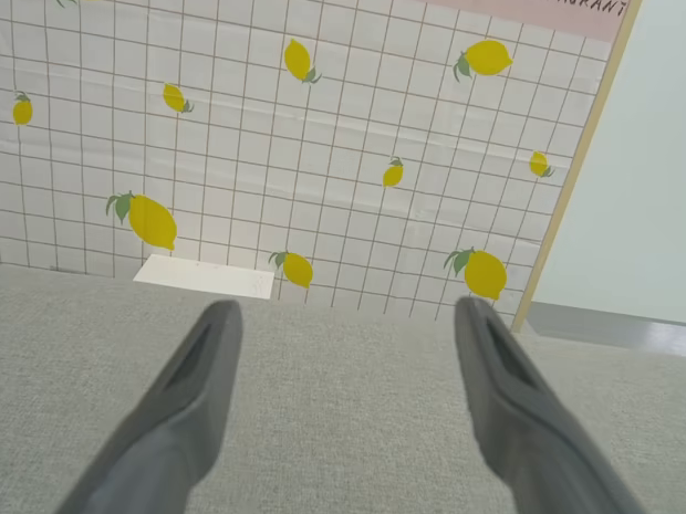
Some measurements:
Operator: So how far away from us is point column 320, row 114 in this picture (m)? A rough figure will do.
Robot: 0.84m
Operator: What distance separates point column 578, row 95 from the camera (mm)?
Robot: 842mm
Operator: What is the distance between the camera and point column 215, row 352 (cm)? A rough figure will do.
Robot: 9cm
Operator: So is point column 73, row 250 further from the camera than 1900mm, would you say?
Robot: no
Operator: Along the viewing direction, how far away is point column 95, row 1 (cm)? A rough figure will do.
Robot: 76cm
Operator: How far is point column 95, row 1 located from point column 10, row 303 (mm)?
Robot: 570mm
